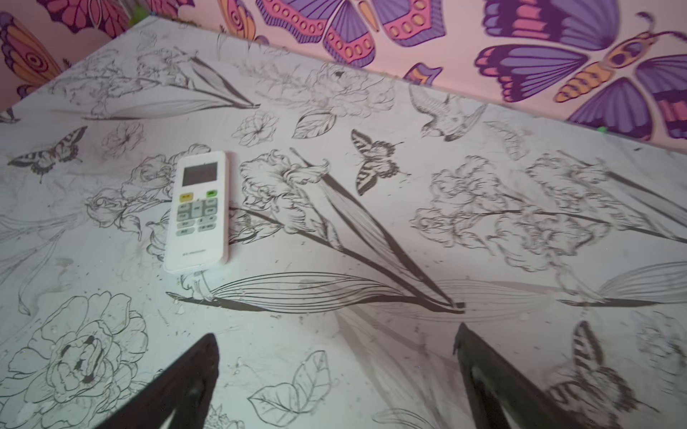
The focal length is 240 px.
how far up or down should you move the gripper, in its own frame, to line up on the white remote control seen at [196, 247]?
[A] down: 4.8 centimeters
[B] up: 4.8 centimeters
[A]

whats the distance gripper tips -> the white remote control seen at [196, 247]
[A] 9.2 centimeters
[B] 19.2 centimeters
[B]

